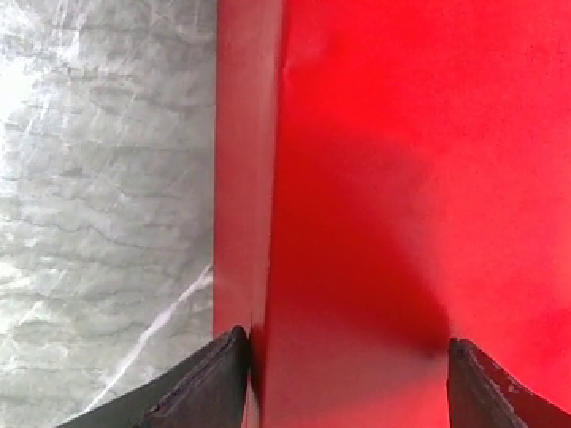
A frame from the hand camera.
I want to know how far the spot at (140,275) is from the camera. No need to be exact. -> That's 0.19 m.
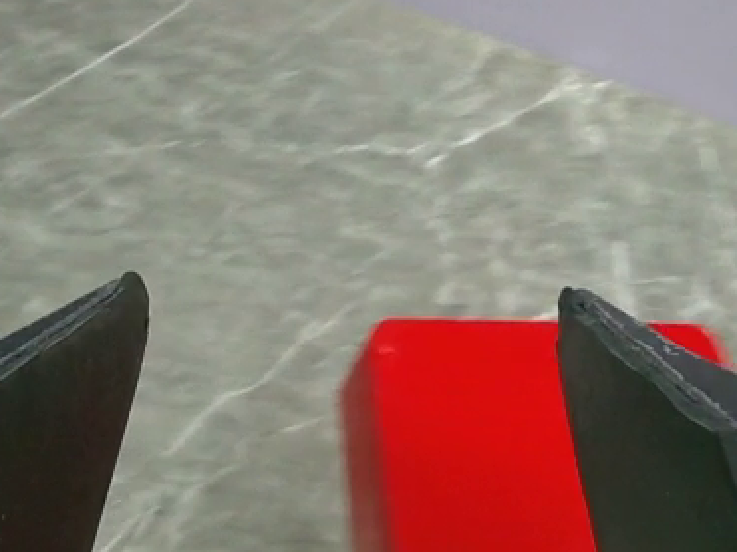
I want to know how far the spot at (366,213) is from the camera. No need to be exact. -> That's 0.50 m.
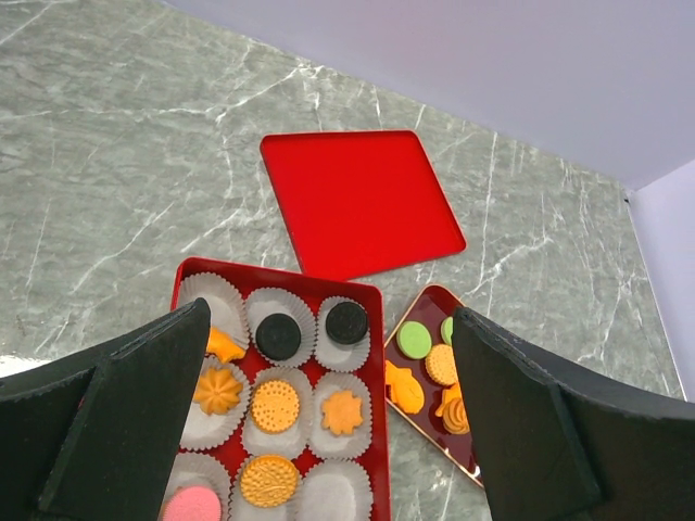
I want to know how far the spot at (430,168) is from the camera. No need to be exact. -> That's 0.62 m.
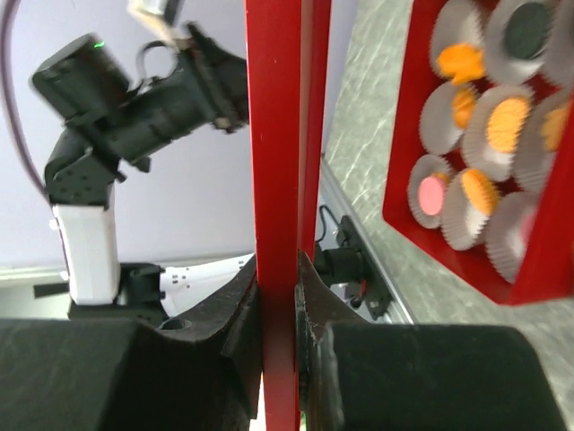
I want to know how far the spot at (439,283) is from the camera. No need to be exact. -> That's 0.44 m.
